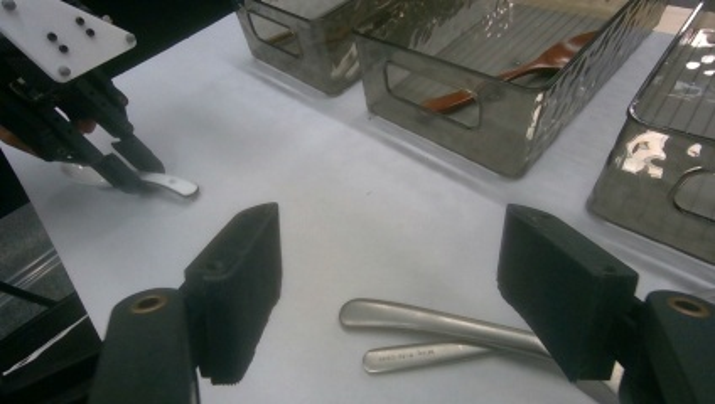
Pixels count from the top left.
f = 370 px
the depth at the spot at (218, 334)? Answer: The depth is 6.6 centimetres.
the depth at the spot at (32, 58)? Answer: The depth is 20.9 centimetres.
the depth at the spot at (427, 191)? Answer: The depth is 26.7 centimetres.
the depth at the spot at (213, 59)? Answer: The depth is 44.1 centimetres.
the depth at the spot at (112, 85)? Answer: The depth is 28.7 centimetres.
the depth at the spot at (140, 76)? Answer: The depth is 44.3 centimetres.
